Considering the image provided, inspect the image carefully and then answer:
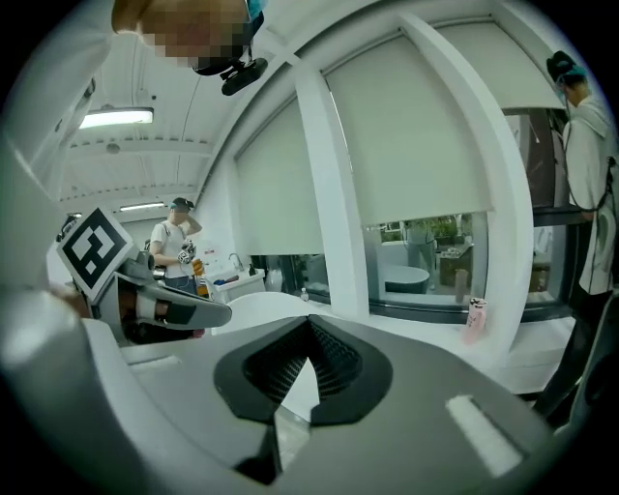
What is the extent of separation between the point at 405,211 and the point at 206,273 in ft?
11.533

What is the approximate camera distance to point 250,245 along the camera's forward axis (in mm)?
2049

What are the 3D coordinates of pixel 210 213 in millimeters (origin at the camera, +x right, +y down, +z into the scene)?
(-2250, -799, 2909)

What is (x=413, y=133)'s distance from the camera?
615 millimetres

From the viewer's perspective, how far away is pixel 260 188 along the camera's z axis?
1.709 meters

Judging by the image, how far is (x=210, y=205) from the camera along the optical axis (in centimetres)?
287.6

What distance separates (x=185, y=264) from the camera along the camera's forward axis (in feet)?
3.862

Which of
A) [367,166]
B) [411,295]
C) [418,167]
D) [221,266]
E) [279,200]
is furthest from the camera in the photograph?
[221,266]

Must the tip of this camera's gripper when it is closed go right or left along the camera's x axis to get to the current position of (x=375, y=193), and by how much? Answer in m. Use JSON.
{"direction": "right", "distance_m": 0.421}

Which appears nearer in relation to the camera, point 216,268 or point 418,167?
point 418,167

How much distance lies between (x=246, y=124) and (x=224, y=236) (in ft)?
5.847

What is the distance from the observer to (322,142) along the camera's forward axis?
86.1cm

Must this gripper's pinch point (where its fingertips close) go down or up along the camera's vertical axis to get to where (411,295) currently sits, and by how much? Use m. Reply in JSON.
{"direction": "down", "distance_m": 0.340}

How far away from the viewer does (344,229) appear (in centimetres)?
87.7

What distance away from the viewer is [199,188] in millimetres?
3223

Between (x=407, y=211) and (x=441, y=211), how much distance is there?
187 mm

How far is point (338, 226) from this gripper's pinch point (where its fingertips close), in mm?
836

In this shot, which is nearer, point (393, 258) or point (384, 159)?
point (384, 159)

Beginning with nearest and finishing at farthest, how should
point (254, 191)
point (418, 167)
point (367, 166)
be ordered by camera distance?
1. point (418, 167)
2. point (367, 166)
3. point (254, 191)

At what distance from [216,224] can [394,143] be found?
3103mm

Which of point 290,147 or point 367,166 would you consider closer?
point 367,166

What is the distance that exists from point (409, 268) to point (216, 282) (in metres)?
1.773

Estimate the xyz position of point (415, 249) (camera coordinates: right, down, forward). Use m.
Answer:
(0.833, 0.011, 1.018)

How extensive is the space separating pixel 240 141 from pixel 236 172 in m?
0.523

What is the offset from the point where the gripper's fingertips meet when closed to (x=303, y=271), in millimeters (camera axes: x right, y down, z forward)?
(-79, 239, 1760)

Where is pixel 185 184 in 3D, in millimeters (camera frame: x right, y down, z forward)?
(-3374, -1743, 3084)

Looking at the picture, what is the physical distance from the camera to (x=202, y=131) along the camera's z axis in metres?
1.636
